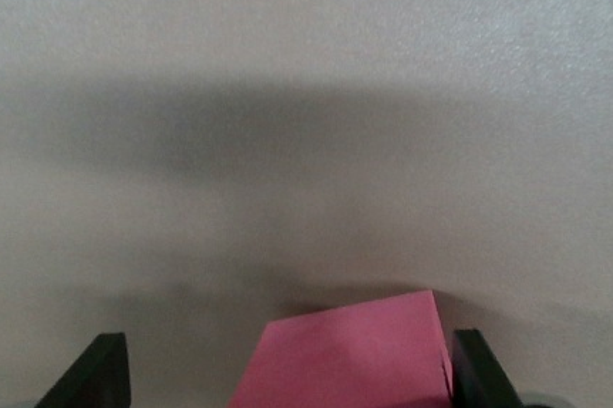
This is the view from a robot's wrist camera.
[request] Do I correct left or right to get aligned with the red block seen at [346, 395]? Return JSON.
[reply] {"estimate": "right"}
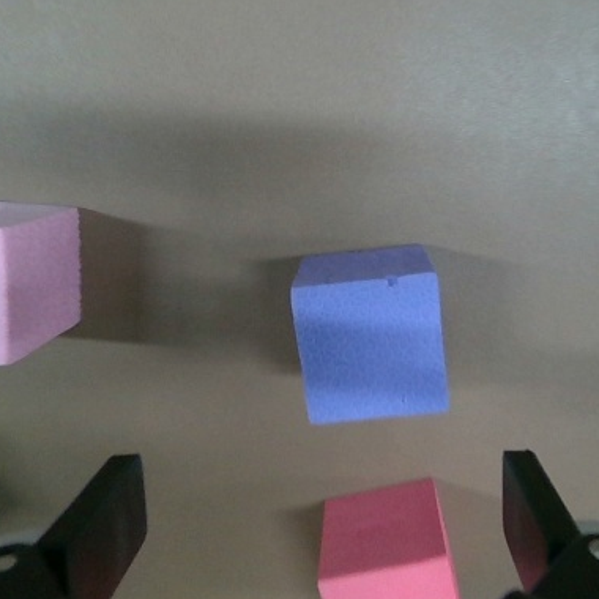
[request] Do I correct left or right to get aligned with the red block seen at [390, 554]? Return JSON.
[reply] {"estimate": "right"}
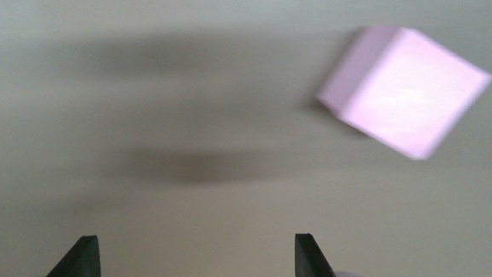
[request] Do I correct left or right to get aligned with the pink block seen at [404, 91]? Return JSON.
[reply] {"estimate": "right"}
